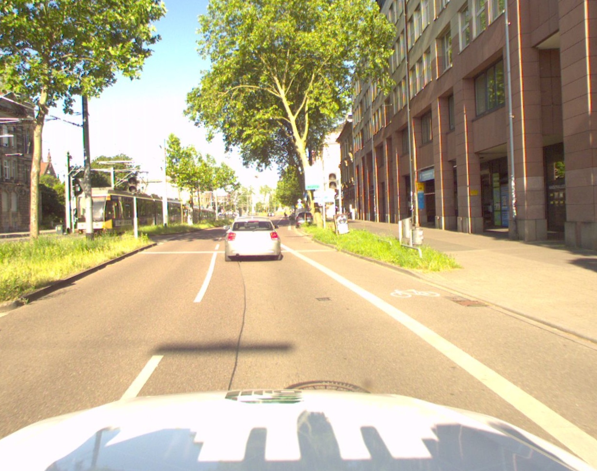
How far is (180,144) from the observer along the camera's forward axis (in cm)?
4088

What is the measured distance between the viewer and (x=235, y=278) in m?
11.0

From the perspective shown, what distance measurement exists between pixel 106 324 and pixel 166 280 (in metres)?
4.26

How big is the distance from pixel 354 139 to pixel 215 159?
60.4ft

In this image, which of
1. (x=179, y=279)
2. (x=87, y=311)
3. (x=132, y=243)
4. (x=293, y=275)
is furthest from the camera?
(x=132, y=243)

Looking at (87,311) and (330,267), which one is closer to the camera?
(87,311)

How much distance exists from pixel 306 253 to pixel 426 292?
827cm

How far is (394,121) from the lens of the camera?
37464mm

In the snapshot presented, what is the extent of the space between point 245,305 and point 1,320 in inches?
153

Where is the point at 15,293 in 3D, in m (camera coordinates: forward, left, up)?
(7.83, 4.93, -1.01)

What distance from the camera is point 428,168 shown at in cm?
3156

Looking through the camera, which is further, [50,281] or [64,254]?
[64,254]

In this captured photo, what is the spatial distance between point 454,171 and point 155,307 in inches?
858

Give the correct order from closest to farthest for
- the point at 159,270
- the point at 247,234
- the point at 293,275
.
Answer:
1. the point at 293,275
2. the point at 159,270
3. the point at 247,234

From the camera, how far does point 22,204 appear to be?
64.7 meters

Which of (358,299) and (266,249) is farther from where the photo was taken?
(266,249)

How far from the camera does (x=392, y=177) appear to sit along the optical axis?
41354 millimetres

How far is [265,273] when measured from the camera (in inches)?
466

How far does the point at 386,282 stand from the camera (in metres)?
10.3

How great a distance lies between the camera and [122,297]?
8652 mm

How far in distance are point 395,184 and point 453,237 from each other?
18.6 m

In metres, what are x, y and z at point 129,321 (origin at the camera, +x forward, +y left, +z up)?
(6.64, 2.44, -1.23)

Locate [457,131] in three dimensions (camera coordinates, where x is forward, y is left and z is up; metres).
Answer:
(25.07, -8.27, 5.42)
